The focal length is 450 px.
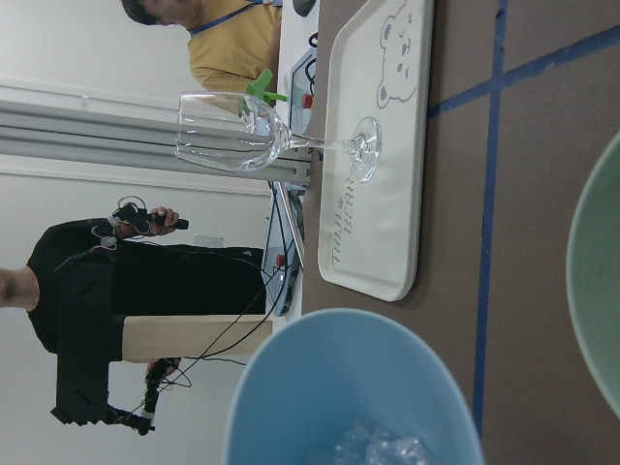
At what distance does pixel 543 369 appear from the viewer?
25.2 cm

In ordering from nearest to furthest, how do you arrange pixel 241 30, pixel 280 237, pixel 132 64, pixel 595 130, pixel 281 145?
pixel 595 130 → pixel 281 145 → pixel 280 237 → pixel 241 30 → pixel 132 64

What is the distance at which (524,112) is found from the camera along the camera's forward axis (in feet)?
0.902

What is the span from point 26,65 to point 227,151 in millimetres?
2246

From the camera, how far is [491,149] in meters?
0.302

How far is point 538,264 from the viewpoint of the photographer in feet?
0.852

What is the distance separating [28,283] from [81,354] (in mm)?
449

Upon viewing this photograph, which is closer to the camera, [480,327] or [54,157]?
[480,327]

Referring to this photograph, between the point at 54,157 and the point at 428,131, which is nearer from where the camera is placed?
the point at 428,131

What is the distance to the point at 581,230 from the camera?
6.74 inches

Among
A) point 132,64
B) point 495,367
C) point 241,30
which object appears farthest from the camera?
point 132,64

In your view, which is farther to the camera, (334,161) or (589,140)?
(334,161)

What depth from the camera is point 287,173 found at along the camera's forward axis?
645 millimetres

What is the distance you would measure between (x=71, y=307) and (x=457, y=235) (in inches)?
41.76

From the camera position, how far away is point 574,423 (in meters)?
0.231

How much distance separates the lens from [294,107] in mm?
1043

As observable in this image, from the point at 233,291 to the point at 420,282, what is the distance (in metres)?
1.281

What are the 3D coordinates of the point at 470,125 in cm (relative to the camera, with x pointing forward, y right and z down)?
(32.4, 11.5, -7.9)

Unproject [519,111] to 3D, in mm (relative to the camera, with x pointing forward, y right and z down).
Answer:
(278, 129, -76)

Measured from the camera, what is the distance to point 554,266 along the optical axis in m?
0.249

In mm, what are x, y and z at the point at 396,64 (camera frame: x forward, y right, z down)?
(430, 82, -163)

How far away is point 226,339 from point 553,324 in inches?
42.19

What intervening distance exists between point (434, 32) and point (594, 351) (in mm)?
298
